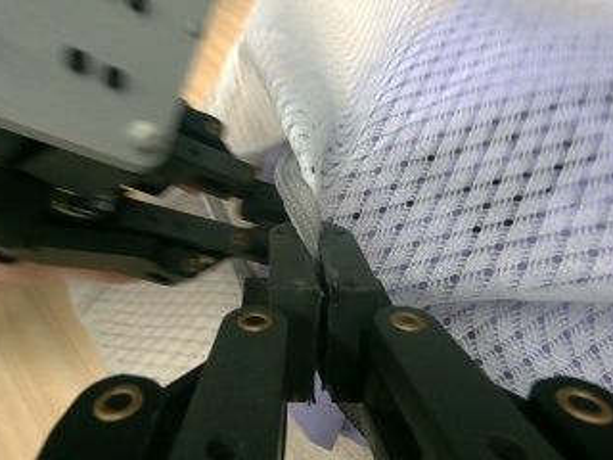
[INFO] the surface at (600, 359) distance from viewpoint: 0.148 m.
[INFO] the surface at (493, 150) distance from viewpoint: 0.170 m.
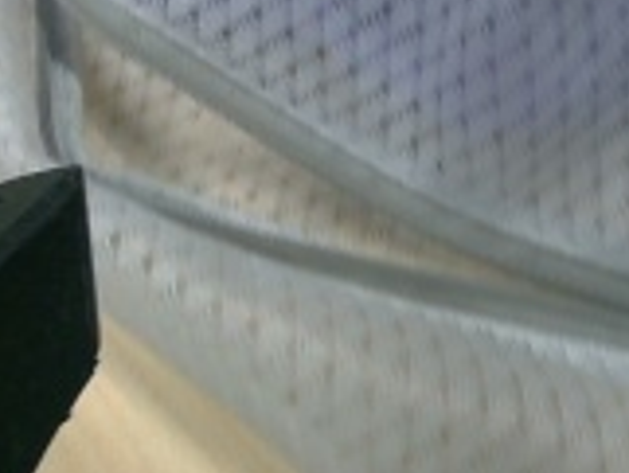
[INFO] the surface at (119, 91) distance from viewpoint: 0.198 m.
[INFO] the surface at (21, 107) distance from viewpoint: 0.197 m.
